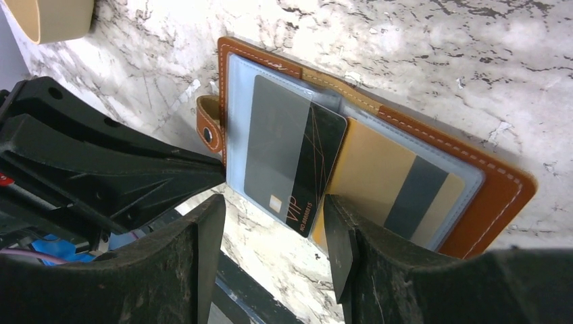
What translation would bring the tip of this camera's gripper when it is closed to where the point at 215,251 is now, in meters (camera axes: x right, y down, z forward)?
(-0.024, 0.019, -0.023)

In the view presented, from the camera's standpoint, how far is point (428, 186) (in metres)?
0.117

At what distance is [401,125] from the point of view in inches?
4.59

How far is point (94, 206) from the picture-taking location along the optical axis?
0.181m

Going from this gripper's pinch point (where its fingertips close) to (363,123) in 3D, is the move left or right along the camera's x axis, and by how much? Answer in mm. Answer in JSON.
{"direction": "right", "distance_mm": 39}

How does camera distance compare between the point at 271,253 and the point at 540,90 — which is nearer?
the point at 540,90

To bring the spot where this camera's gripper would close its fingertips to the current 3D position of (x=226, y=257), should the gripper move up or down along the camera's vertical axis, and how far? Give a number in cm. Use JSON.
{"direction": "down", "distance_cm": 7.7}

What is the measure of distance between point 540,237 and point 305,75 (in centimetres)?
11.4

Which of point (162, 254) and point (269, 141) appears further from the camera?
point (269, 141)

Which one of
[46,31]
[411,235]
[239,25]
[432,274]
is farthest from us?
[46,31]

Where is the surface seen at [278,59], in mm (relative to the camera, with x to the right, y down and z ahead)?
(-5, -51, 144)

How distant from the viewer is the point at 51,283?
1.64 inches

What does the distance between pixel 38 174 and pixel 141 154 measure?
5.5cm

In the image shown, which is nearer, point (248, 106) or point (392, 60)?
point (392, 60)

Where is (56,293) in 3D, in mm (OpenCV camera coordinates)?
(-34, 19, 43)

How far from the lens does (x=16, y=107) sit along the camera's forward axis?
0.155m

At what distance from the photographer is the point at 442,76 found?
0.105m

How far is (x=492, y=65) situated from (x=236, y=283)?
29.2 centimetres

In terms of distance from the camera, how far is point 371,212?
138 millimetres

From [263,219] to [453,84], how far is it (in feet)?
0.519

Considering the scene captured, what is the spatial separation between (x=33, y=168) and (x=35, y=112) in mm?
35

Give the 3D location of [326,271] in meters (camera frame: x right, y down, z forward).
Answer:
(0.026, 0.074, 0.201)

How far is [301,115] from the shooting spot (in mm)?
142

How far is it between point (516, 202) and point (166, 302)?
11.6cm

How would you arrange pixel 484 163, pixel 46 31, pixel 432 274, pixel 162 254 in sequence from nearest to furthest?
pixel 432 274
pixel 162 254
pixel 484 163
pixel 46 31

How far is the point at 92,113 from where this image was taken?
18.1cm

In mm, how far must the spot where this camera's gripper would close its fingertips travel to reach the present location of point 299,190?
20
